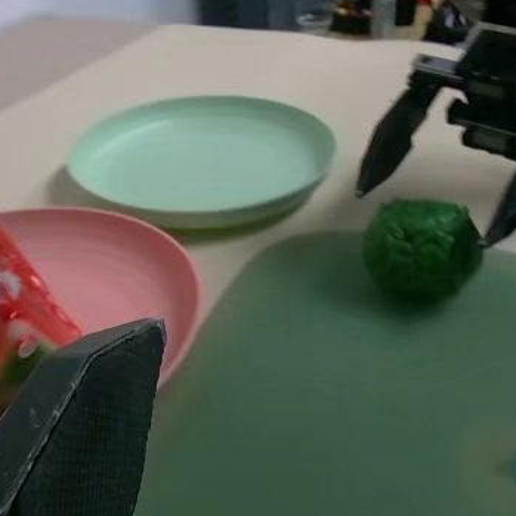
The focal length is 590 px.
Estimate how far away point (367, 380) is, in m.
0.266
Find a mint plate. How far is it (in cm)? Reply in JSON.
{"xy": [204, 155], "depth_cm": 44.9}
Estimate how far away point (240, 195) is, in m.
0.394
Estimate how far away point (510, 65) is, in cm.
28.7
